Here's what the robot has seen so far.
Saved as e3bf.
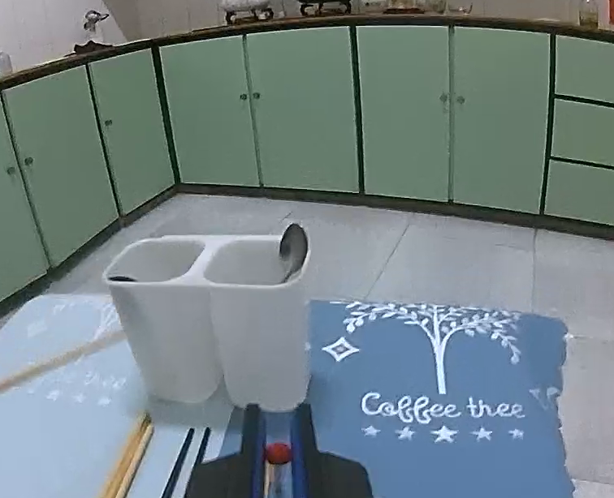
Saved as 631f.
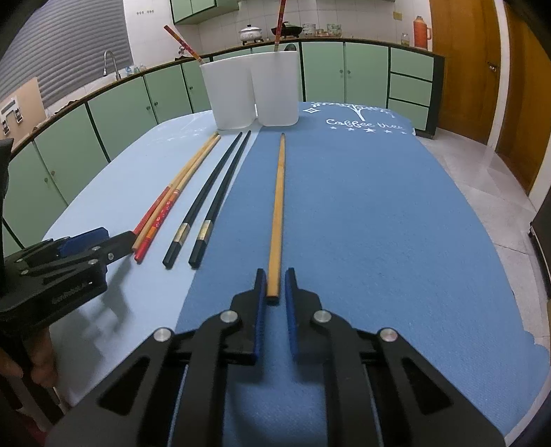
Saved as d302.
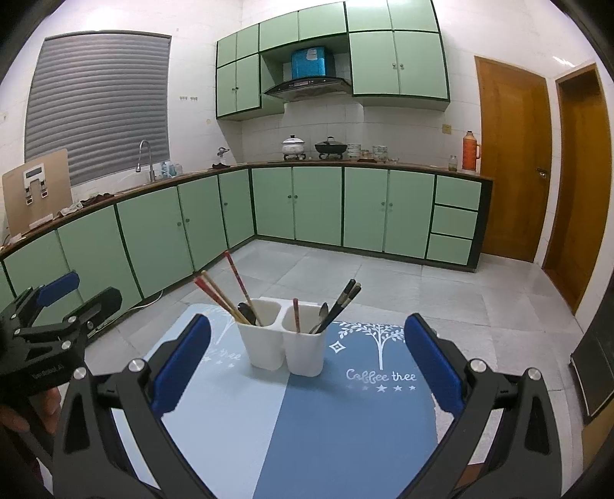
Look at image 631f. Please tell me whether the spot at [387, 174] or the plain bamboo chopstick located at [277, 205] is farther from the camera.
The spot at [387, 174]
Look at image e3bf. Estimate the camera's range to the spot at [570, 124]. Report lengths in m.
Approx. 1.57 metres
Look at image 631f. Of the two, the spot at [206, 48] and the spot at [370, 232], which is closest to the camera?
The spot at [370, 232]
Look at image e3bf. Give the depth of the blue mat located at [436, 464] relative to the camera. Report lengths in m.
Approx. 0.32 metres
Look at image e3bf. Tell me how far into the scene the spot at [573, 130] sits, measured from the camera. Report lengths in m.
Approx. 1.58 metres
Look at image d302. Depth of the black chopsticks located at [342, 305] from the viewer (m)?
Approx. 0.31 metres
